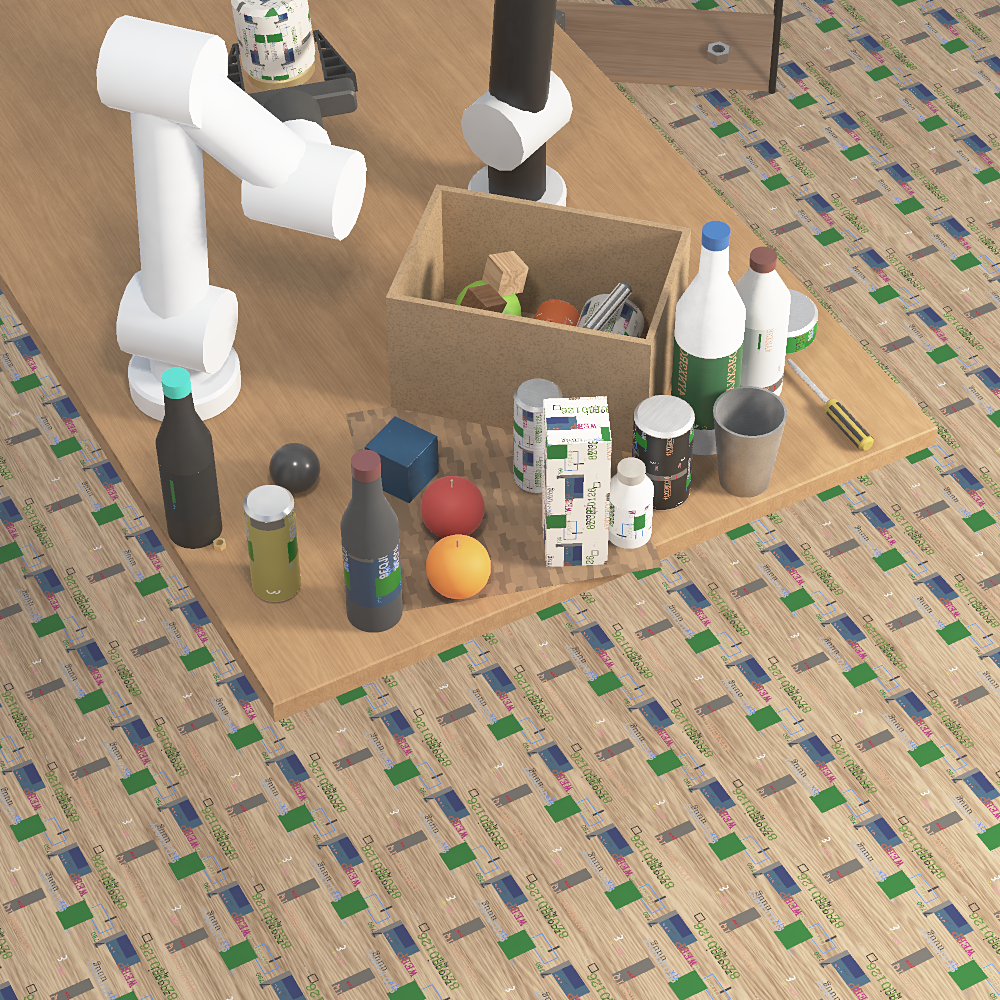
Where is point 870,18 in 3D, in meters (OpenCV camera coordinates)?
(0.707, -0.919, 5.146)

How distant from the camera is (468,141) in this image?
3233mm

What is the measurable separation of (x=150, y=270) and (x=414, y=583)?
17.85 inches

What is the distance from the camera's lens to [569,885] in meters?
3.767

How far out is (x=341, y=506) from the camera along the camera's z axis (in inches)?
117.70

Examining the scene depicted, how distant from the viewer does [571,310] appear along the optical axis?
3133mm

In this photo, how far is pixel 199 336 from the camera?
9.813ft

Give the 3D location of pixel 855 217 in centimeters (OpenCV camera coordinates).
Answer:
(62.6, -49.7, 474.6)

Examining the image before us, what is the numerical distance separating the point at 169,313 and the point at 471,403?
354 millimetres

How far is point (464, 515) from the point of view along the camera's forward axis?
291.2 cm

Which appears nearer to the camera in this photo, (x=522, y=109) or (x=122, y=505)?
(x=522, y=109)

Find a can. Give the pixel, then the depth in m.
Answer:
[272,543], 2.821 m

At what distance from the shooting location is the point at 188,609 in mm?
4124

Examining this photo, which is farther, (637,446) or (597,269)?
(597,269)

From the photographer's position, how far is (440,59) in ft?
11.633

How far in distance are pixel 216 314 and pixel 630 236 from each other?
1.570 ft

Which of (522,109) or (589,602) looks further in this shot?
(589,602)

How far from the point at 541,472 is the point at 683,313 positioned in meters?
0.236
